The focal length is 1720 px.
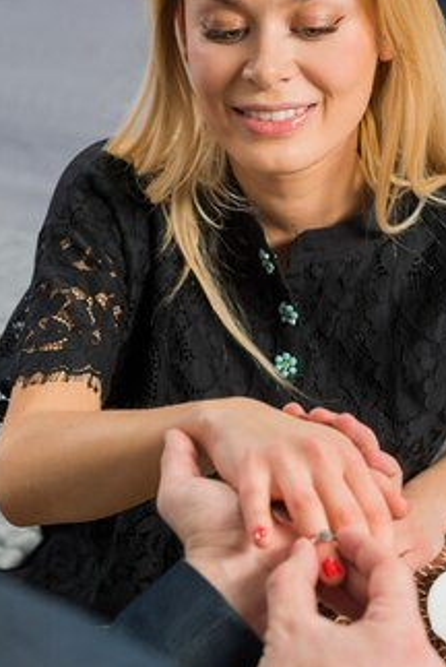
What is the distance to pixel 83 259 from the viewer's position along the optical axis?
1777 mm

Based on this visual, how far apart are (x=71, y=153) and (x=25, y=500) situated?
2.20 m

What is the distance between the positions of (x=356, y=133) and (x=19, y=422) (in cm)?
50

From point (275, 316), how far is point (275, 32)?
317 mm

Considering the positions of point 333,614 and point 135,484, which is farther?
point 135,484

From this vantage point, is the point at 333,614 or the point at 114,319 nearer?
the point at 333,614

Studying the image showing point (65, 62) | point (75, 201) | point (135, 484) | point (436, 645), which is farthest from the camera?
point (65, 62)

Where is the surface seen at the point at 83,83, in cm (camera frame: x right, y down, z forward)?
(-31, -55, 382)

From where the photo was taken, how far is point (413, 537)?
144cm

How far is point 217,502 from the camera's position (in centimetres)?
109

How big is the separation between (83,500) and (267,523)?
563 mm

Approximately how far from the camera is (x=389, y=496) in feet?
3.82

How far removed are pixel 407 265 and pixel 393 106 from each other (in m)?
0.17

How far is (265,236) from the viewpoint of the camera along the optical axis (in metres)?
1.83

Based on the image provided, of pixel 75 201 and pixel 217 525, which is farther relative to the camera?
pixel 75 201

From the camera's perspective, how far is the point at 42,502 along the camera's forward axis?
1592 mm

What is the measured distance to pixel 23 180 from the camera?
149 inches

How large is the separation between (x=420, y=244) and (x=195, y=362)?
27 cm

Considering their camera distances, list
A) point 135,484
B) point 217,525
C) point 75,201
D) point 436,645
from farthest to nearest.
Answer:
1. point 75,201
2. point 135,484
3. point 436,645
4. point 217,525

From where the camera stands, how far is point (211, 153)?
183 cm

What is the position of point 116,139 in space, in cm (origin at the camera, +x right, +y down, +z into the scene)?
(-11, -21, 185)

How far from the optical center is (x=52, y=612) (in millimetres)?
599

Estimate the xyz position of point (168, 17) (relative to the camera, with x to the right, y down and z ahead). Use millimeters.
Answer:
(-57, -328, 1809)
